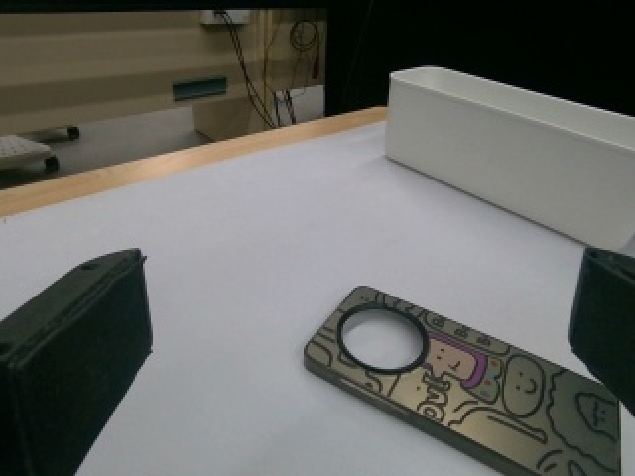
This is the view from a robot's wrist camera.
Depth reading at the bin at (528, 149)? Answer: 38.2 cm
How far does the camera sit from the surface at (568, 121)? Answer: 43.3 cm
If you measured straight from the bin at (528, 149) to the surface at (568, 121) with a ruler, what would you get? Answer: 9.1 cm
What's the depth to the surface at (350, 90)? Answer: 149.7 cm
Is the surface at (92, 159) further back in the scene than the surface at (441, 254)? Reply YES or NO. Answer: YES
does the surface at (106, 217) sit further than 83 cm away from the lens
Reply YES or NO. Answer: NO
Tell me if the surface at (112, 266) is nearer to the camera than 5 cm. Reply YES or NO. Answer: NO
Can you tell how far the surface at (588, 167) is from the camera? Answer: 35.2 cm
